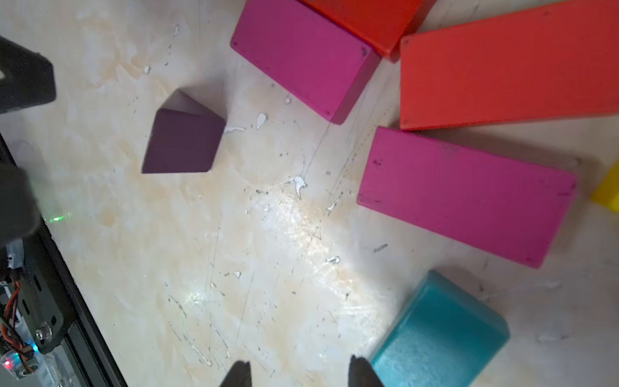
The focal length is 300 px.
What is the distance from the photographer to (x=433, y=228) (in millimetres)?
105

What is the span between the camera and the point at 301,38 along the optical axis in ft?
0.40

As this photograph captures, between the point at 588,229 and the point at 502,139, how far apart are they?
3.7cm

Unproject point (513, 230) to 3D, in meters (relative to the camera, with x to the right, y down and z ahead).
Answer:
(0.064, 0.011, 0.095)

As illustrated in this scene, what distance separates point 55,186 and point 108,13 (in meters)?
0.14

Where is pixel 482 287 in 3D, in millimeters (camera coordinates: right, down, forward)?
(65, 33, 113)

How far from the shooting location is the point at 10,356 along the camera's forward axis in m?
0.26

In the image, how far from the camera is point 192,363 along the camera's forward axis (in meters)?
0.19

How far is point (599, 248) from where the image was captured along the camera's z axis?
98 millimetres

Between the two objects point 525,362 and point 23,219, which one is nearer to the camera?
point 23,219

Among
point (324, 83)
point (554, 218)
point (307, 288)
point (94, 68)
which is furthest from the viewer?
point (94, 68)

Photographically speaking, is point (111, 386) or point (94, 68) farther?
point (111, 386)

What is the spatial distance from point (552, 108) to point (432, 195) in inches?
1.54

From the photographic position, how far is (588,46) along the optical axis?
86mm

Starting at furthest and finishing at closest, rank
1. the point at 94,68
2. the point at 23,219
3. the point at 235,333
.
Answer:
the point at 94,68 > the point at 235,333 > the point at 23,219

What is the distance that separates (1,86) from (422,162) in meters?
0.16

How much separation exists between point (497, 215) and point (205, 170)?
13.6 cm

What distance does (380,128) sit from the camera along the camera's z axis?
110mm

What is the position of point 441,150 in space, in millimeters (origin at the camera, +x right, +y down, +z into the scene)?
(44, -13, 102)

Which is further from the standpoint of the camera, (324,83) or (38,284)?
(38,284)

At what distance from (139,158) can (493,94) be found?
19.6 cm

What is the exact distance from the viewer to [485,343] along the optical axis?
0.10m

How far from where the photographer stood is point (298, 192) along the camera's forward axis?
5.64 inches
